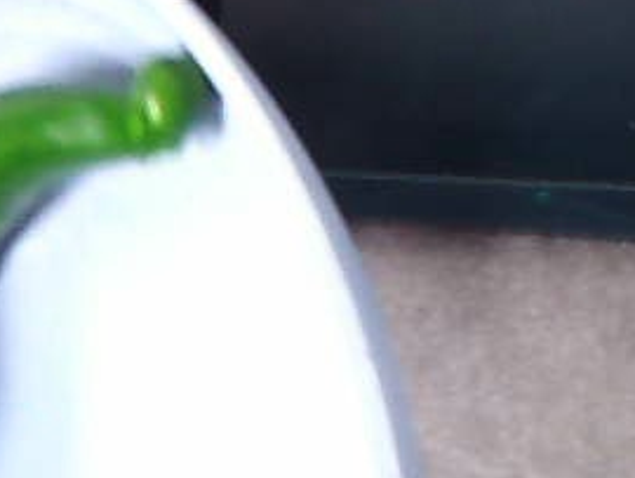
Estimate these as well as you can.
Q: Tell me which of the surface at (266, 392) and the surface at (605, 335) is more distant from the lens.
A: the surface at (605, 335)
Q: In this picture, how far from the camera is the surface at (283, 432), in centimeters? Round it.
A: 15 centimetres
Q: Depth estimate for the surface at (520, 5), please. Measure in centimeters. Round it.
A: 25 centimetres
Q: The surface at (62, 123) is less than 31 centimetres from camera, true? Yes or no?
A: yes
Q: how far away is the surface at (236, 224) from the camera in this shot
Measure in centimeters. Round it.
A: 15 centimetres
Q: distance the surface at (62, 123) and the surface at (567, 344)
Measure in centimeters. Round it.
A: 12 centimetres
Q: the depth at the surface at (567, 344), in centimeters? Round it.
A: 23 centimetres
